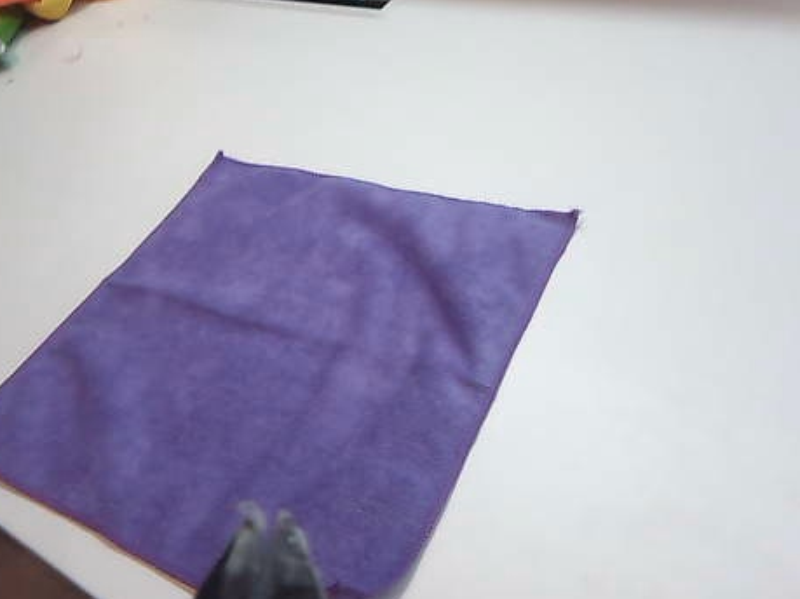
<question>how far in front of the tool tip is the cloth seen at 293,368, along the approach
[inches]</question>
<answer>11.4 in</answer>
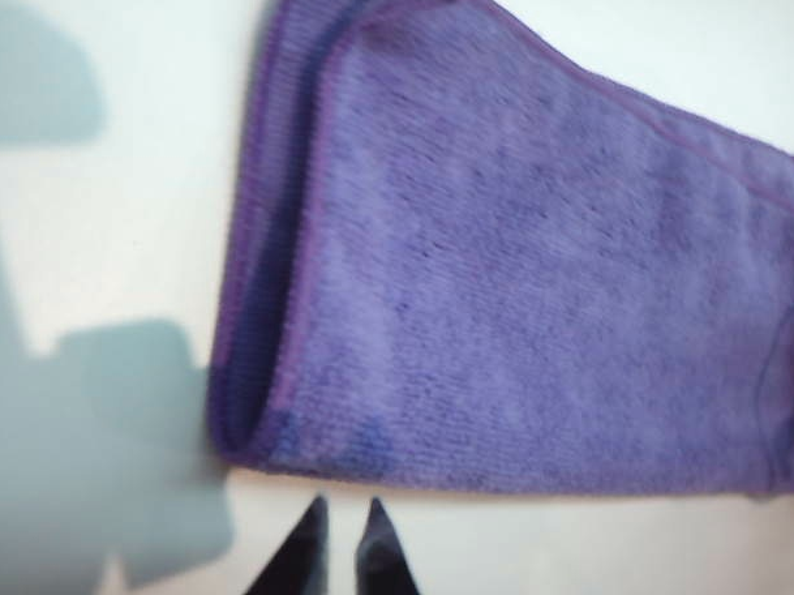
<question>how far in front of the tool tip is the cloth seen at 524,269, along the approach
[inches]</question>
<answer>4.2 in</answer>
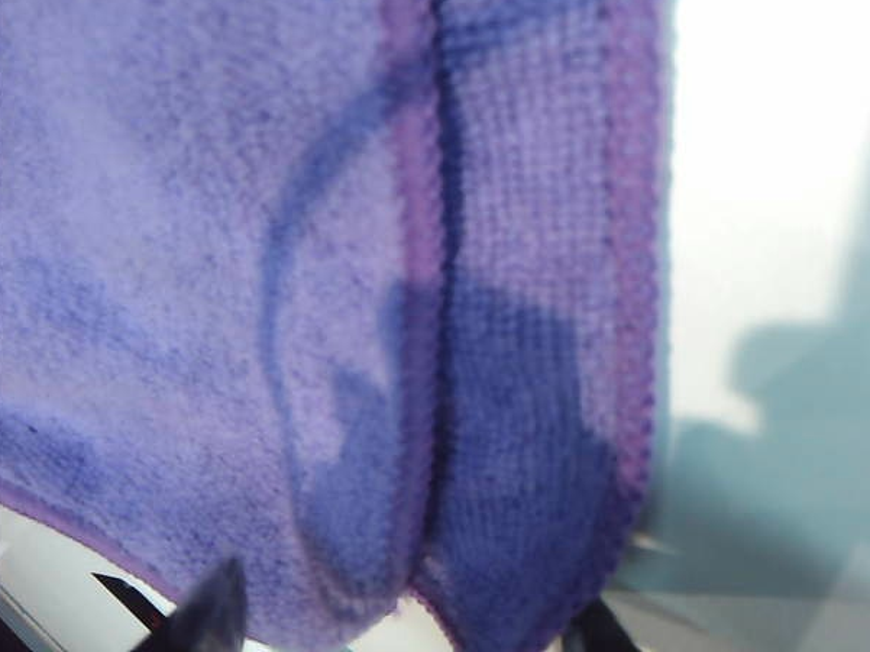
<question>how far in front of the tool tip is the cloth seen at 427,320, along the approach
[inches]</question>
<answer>0.3 in</answer>
